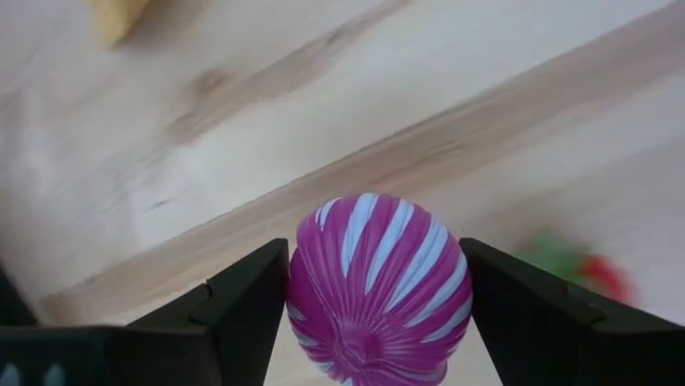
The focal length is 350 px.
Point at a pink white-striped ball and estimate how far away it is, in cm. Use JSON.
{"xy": [379, 287], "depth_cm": 8.3}
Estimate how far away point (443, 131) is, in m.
0.14
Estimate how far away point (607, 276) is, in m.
0.12
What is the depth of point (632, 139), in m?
0.13
